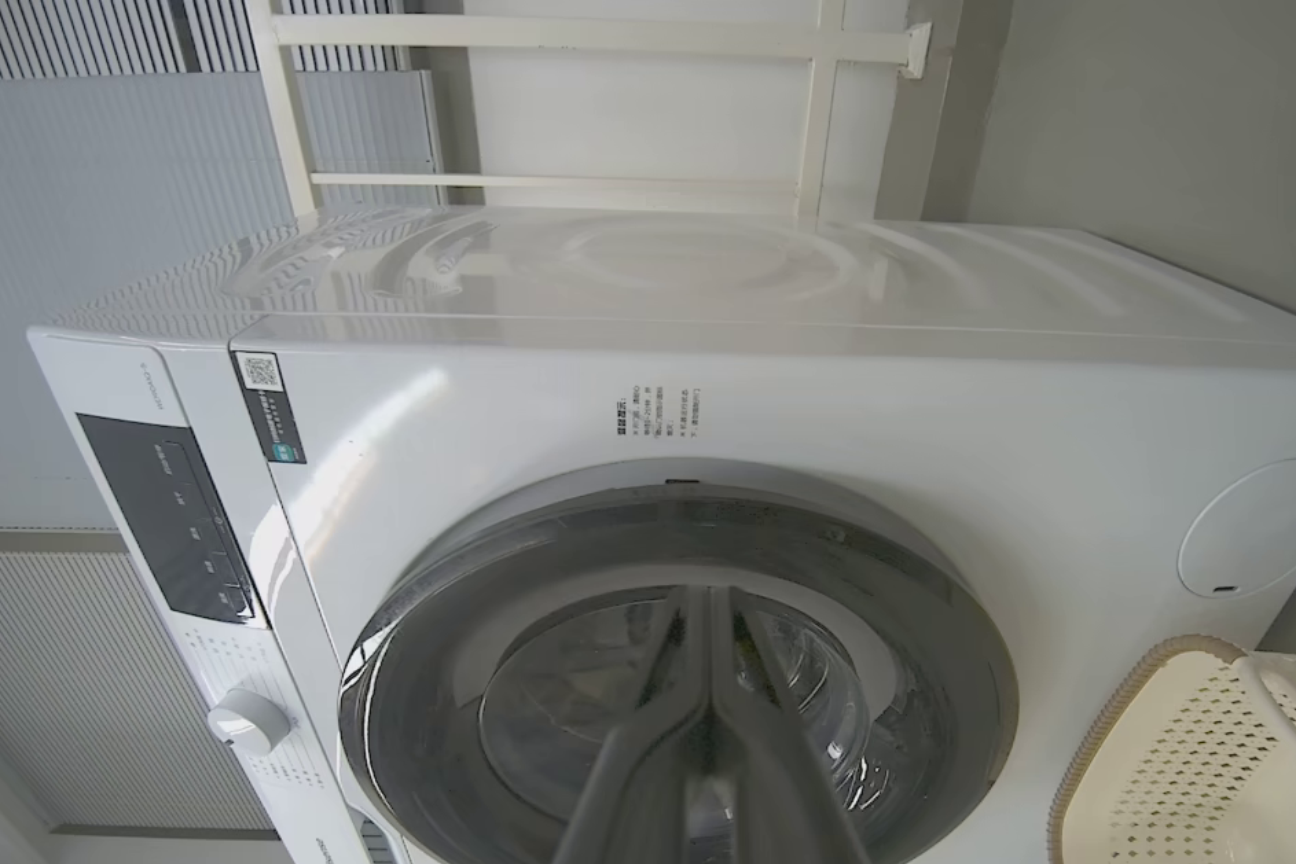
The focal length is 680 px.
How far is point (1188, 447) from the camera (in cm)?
36.1
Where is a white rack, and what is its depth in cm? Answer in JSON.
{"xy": [821, 46], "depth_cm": 87.2}
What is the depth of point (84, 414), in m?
0.358
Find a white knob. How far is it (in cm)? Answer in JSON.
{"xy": [246, 723], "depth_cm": 47.1}
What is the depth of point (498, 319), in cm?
35.6
